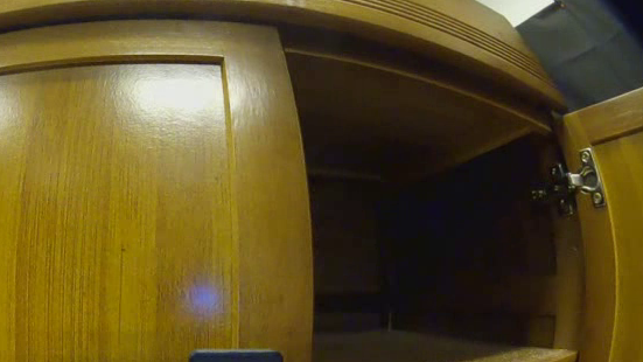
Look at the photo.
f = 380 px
the depth at the surface at 25,196?
A: 0.119 meters
B: 0.055 meters
A
the depth at the surface at 19,16?
A: 0.505 meters
B: 0.937 meters
C: 0.147 meters
D: 0.272 meters
C
the depth at the surface at 286,77?
A: 0.193 meters
B: 0.043 meters
C: 0.092 meters
A
